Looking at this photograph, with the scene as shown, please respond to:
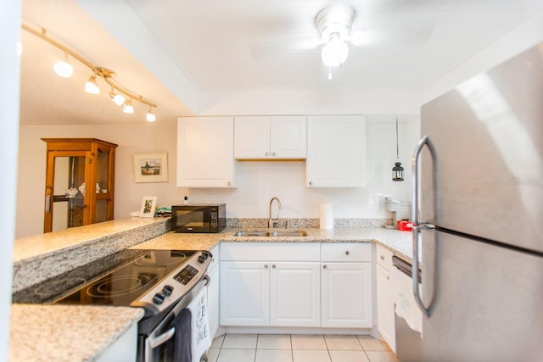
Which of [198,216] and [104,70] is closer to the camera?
[104,70]

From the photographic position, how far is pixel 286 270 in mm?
2043

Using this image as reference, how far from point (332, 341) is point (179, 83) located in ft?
8.63

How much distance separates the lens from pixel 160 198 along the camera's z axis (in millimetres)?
2791

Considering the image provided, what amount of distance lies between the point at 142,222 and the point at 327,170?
6.30ft

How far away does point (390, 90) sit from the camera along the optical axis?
7.84 feet

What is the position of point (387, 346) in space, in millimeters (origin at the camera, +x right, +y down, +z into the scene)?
(982, 1403, 1905)

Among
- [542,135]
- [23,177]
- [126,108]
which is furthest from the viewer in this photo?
[23,177]

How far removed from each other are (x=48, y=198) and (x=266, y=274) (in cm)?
255

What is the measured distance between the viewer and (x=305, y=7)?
1.28 metres

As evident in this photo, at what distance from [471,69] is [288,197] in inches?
77.5

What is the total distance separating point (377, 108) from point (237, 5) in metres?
1.75

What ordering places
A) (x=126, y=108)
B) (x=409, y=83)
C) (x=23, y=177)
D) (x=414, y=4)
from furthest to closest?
(x=23, y=177) → (x=409, y=83) → (x=126, y=108) → (x=414, y=4)

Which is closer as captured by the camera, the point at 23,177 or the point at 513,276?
the point at 513,276

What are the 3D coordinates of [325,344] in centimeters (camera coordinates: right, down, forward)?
(46, 140, 193)

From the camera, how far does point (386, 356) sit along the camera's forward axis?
1.80 m

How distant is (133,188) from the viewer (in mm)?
2799

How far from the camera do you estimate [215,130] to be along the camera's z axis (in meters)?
2.42

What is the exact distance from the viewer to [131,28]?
130 centimetres

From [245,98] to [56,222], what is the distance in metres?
2.53

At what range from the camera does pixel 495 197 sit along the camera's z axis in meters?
0.64

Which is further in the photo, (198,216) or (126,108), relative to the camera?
(198,216)

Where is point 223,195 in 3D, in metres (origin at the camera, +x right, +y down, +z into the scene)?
(-0.58, 0.17, 2.71)
